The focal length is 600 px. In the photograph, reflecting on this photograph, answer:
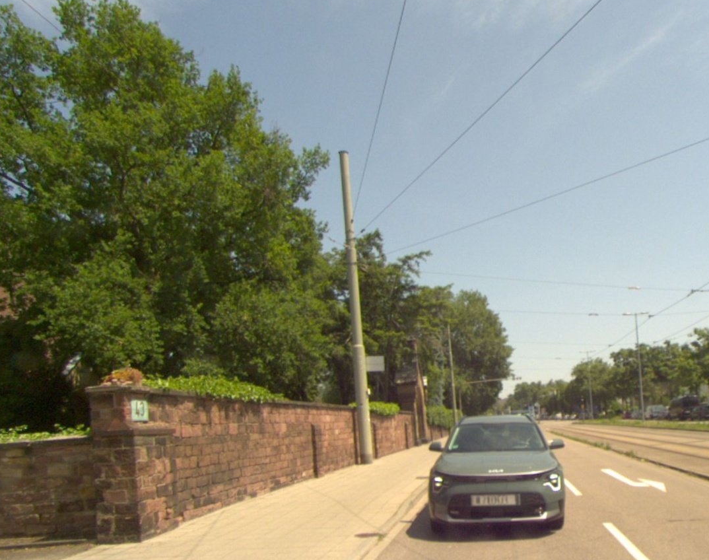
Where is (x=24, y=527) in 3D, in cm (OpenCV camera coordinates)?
(-440, 346, 909)

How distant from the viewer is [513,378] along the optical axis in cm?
6416

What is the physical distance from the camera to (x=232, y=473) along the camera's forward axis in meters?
11.4

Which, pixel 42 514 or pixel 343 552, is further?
pixel 42 514

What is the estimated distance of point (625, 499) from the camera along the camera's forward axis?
32.2 ft

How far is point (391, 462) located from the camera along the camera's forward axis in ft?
70.4

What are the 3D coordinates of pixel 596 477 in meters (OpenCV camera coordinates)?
(6.05, 4.78, 13.67)

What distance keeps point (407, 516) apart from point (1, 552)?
556 cm

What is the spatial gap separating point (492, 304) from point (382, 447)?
5409cm

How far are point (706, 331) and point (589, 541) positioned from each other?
59057 millimetres

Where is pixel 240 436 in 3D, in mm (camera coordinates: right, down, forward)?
(-2073, 2989, 11998)

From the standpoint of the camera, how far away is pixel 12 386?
92.6 ft

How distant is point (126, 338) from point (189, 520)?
12807 millimetres

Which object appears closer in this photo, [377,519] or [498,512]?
[498,512]

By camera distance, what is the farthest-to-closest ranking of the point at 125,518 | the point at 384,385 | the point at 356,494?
the point at 384,385 > the point at 356,494 > the point at 125,518

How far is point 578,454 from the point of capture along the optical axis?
2128 cm

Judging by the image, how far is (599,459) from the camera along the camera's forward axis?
18759mm

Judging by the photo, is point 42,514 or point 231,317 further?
point 231,317

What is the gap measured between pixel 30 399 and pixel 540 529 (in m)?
32.1

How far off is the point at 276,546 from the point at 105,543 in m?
2.16

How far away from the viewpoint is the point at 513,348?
230 ft

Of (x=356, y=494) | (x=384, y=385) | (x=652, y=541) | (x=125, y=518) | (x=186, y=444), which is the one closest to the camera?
(x=652, y=541)

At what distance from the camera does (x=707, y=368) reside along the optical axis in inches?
2099
